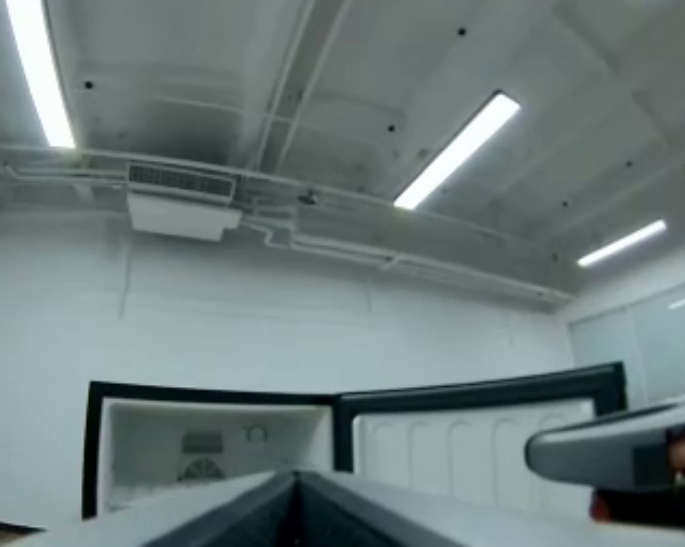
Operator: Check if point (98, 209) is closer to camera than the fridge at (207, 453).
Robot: Nope.
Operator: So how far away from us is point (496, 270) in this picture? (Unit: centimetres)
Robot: Estimated at 465.9 centimetres.
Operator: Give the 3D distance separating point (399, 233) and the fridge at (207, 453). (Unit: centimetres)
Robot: About 370.0 centimetres apart.
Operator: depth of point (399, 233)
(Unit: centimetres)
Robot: I'd estimate 404.7 centimetres.
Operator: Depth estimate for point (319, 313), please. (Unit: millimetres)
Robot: 3538 millimetres.
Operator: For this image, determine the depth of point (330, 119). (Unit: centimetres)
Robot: Approximately 290.8 centimetres.
